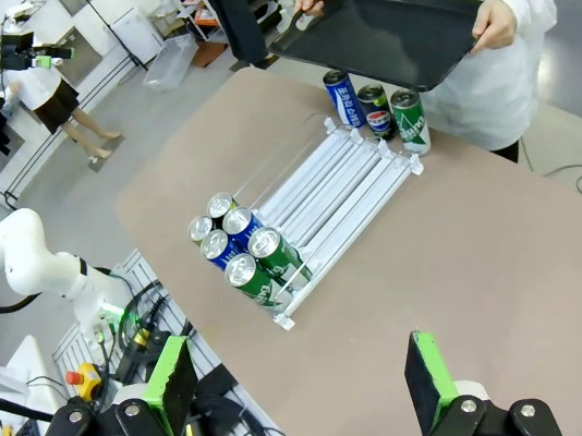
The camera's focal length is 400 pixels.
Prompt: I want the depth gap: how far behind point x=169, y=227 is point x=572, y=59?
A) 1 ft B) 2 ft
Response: B)

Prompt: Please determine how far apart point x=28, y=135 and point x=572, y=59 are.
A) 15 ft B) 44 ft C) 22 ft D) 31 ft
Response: A)

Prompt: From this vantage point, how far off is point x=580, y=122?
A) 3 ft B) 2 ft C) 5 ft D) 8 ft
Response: C)

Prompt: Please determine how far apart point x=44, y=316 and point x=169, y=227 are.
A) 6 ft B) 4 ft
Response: A)

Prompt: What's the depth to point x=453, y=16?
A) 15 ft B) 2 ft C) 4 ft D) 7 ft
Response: B)

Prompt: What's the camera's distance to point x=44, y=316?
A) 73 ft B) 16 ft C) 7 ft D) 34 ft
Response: C)

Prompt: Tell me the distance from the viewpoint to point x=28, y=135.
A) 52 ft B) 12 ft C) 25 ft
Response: B)

